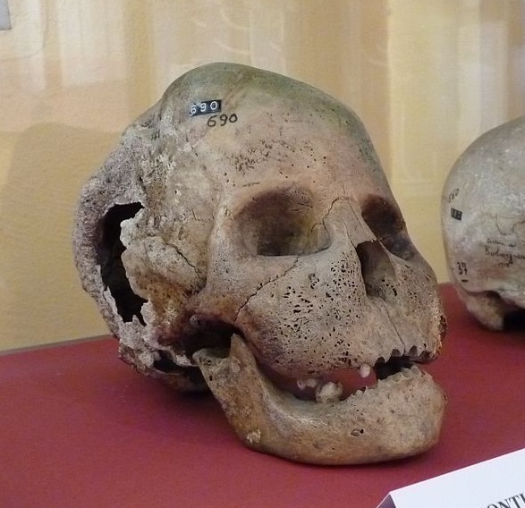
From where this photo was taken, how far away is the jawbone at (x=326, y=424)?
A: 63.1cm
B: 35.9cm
A
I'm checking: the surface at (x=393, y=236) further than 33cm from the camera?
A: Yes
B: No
A
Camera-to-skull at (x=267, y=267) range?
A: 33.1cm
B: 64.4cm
B
